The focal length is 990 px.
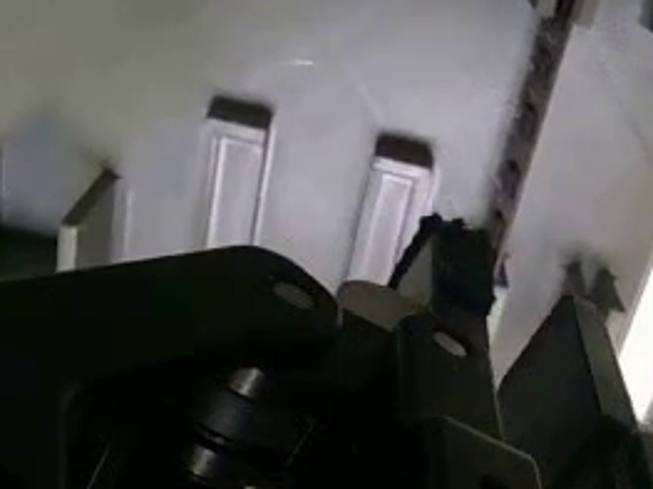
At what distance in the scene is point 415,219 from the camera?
28.8 centimetres

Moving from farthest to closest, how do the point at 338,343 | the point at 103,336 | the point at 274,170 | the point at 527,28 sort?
the point at 274,170 → the point at 527,28 → the point at 338,343 → the point at 103,336

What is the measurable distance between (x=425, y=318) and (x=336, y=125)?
174 millimetres

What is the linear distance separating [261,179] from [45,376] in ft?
0.686

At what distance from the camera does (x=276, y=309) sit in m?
0.106

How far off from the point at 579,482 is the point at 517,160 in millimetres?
178

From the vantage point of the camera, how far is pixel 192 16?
0.277 meters

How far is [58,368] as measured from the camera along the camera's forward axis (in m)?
0.085

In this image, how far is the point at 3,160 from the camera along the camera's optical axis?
29.9 centimetres

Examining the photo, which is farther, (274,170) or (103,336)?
(274,170)

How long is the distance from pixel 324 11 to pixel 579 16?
0.068m

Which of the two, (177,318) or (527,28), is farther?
(527,28)

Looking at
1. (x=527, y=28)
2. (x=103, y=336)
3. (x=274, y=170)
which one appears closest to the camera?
(x=103, y=336)

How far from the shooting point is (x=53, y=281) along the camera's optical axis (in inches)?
3.75

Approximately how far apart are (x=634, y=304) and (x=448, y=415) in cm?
22.6

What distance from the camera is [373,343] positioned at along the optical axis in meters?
0.116

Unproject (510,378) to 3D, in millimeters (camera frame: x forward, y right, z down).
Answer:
(152, 29, 21)

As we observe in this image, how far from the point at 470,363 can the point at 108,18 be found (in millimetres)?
196

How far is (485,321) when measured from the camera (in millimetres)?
126

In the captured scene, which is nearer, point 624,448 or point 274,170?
point 624,448

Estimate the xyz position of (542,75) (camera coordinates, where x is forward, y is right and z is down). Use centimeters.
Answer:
(27.5, 6.1, -4.7)

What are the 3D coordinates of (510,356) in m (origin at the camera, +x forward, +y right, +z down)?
(0.311, 0.059, 0.036)

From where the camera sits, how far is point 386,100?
281 mm
